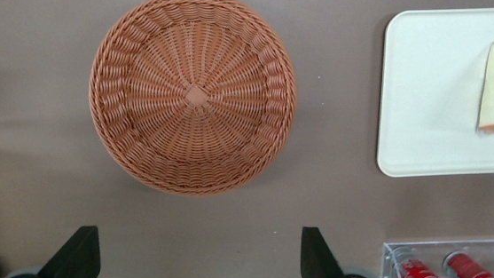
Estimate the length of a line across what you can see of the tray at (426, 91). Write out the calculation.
Actual size ≈ 26.8 cm
Opposite edges: (443, 10), (443, 174)
Size in pixels = 174 - 10 = 164 px
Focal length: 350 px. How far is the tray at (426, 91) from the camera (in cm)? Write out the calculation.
Distance = focal length * actual size / size in pixels = 350 * 26.8 / 164 = 57.2 cm
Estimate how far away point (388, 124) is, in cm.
56.0
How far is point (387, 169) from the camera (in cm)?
57.4
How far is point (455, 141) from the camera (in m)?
0.571
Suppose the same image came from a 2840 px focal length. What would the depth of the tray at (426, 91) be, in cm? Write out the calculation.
Distance = focal length * actual size / size in pixels = 2840 * 26.8 / 164 = 464.1 cm
